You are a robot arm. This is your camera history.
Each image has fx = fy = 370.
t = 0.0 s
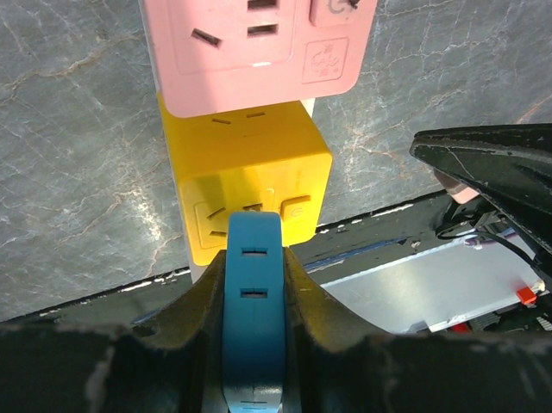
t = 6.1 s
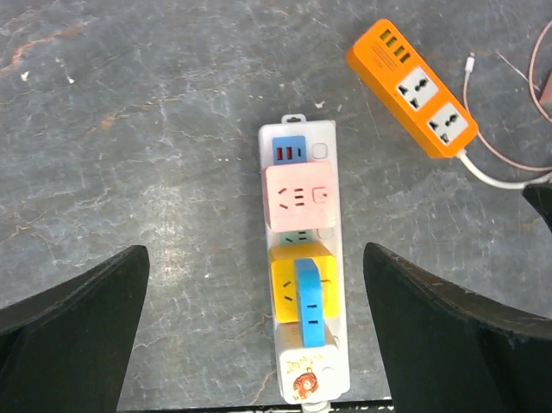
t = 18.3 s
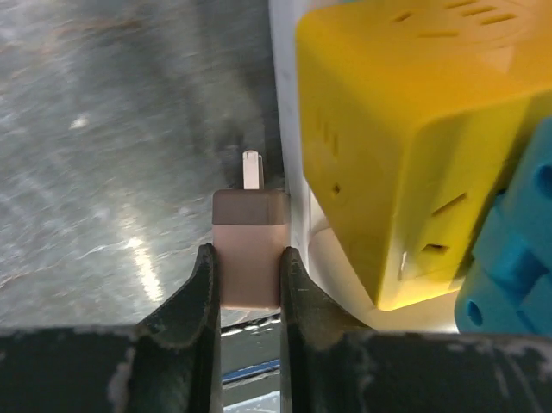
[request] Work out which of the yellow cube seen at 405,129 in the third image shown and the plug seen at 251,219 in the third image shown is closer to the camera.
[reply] yellow cube
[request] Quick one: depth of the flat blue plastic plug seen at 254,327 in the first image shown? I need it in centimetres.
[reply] 9.5
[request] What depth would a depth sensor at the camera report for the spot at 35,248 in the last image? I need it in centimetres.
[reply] 15.9
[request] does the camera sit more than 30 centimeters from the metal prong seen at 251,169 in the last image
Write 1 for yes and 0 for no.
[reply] 0
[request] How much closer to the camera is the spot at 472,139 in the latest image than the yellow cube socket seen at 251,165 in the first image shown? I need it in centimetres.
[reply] 6.4
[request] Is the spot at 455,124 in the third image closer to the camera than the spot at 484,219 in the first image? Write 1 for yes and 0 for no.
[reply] 1
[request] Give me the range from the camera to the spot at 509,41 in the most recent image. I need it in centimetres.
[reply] 7.4
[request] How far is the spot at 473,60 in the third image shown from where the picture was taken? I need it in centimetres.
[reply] 7.1
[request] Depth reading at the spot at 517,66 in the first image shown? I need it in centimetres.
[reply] 27.2
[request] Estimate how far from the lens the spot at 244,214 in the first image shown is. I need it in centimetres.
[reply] 11.6
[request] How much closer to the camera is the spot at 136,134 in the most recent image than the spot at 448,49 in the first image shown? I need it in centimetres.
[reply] 9.9
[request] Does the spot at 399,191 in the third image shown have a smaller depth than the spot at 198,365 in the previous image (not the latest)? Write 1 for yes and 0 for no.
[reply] 1
